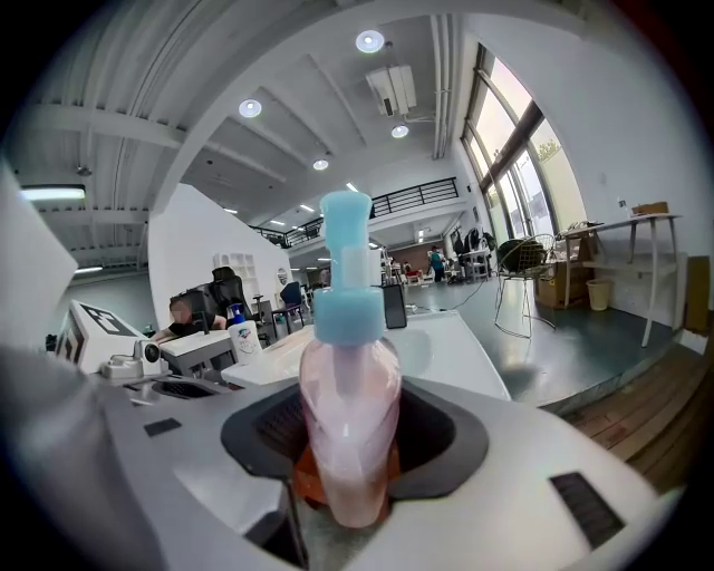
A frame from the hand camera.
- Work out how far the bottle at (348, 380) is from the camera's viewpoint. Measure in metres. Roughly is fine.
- 0.06 metres.
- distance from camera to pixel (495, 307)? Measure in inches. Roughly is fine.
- 67 inches.
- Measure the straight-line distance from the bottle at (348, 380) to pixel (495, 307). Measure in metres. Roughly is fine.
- 2.34 metres.
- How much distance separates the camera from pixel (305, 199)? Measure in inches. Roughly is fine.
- 272 inches.
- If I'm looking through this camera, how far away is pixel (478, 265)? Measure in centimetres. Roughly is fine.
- 360 centimetres.
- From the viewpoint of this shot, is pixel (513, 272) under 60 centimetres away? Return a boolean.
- False
